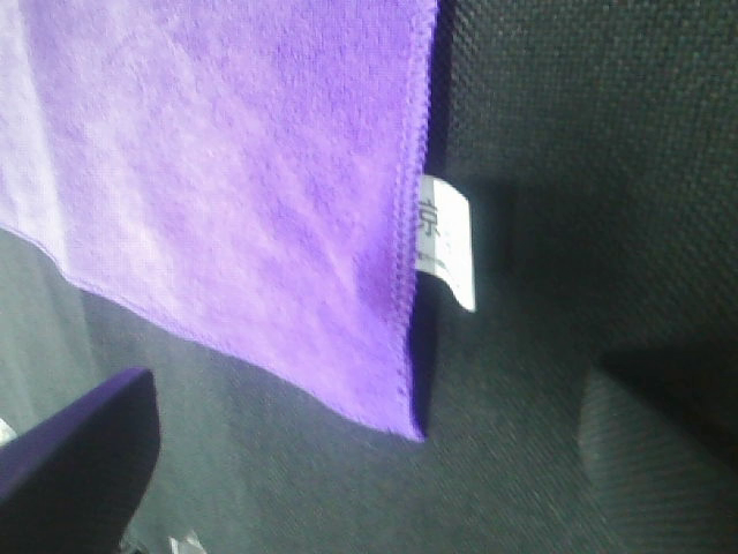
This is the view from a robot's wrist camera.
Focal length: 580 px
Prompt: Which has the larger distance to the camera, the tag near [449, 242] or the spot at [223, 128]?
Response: the spot at [223, 128]

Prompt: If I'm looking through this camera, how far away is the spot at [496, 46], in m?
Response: approximately 0.113 m

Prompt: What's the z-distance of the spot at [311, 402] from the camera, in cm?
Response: approximately 18.7 cm

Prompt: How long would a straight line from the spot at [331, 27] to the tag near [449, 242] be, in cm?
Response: approximately 5.7 cm

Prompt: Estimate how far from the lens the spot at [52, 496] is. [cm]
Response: approximately 8.2 cm

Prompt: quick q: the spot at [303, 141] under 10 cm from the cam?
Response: nope

